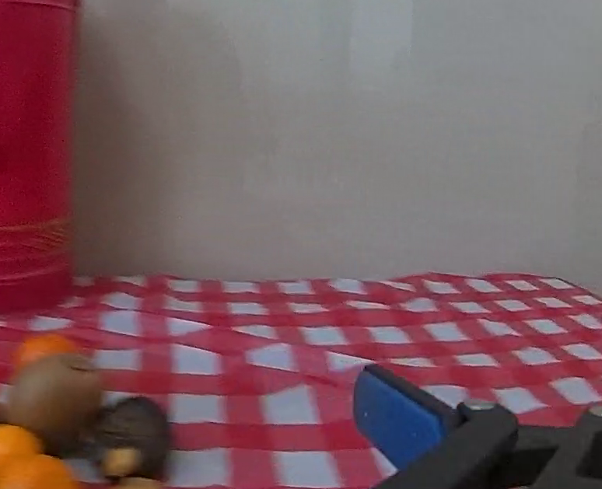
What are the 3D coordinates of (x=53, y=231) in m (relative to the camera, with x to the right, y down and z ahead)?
(-0.205, -0.011, 0.451)

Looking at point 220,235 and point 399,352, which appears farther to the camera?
point 220,235

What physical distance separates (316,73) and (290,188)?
0.123 m

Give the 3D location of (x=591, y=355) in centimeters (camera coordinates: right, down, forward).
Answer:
(25.5, 9.3, 44.7)

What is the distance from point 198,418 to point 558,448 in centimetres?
26.7

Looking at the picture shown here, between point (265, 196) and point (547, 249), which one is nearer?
point (265, 196)

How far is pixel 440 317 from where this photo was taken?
518 mm

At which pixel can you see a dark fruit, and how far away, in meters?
(137, 432), 0.257 meters

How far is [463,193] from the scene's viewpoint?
64.9cm

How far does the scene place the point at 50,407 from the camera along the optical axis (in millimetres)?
245

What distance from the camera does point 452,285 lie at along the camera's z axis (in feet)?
2.017

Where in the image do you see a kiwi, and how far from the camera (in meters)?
[59,397], 0.248 meters

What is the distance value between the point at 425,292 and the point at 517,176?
0.199 metres

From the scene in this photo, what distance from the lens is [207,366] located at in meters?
0.386

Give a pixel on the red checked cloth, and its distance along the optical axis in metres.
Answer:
[495,374], 0.411 metres

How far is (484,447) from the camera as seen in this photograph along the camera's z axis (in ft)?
0.266

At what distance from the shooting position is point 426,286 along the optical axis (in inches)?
24.09

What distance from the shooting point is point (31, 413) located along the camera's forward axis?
0.242m

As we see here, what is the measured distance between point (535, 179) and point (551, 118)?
0.078 meters
